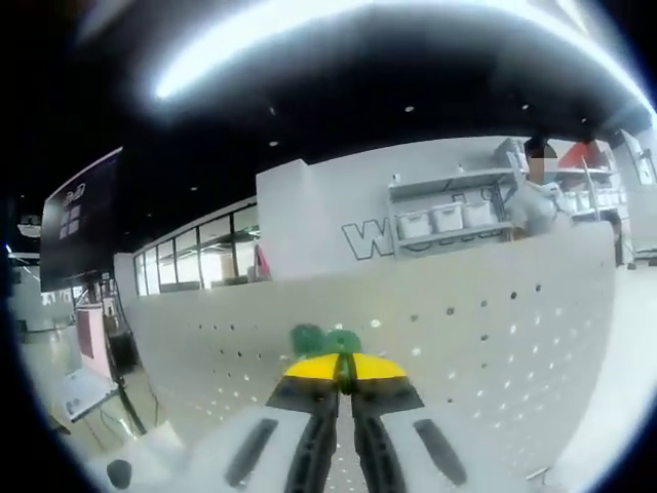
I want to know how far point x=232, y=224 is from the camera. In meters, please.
3.84 meters
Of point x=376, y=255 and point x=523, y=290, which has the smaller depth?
point x=523, y=290
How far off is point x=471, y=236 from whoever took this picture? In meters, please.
2.36 meters
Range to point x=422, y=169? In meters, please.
2.54 meters
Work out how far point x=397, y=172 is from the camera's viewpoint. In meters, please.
2.62 meters
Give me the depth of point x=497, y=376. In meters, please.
0.12 meters
